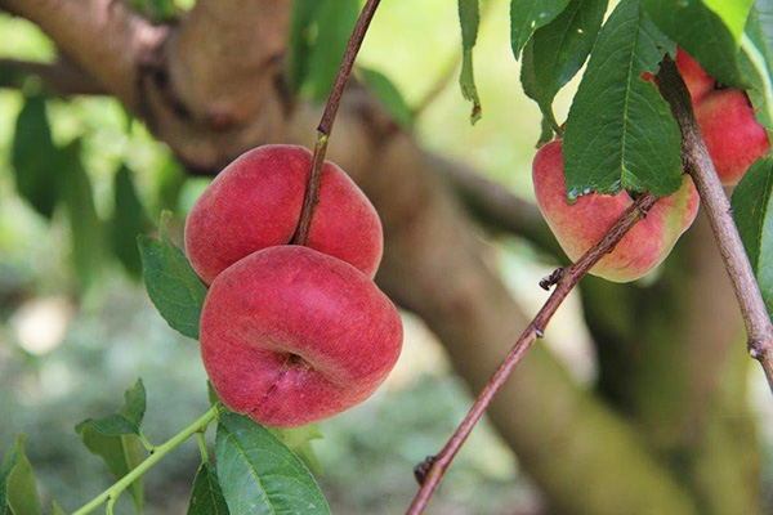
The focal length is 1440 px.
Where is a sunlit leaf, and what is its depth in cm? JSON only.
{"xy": [171, 282], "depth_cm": 51.2}
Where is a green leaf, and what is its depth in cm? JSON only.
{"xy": [81, 216], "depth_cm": 88.2}
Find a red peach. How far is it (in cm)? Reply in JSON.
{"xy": [296, 336], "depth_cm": 46.9}
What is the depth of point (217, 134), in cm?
74.6
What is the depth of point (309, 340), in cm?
47.0
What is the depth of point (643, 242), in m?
0.499
